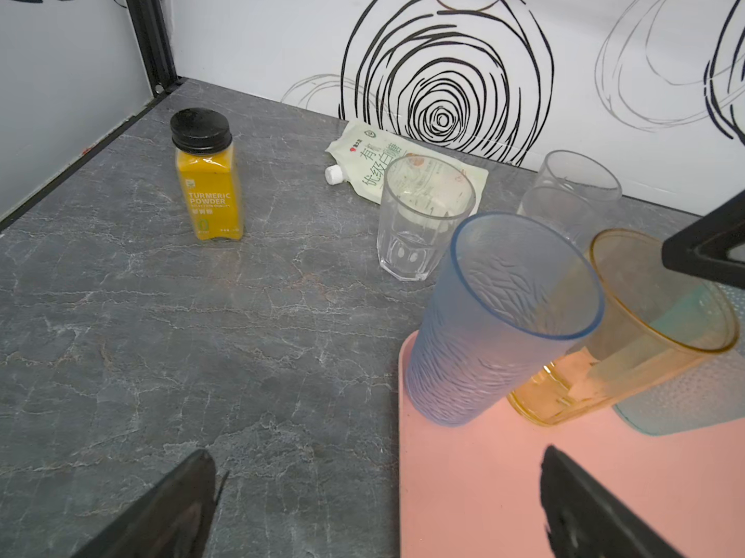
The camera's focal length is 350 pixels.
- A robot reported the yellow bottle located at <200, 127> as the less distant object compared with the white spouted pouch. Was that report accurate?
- Yes.
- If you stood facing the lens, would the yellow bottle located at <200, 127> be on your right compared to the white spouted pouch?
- Yes.
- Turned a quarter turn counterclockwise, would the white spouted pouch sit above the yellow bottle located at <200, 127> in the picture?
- Yes.
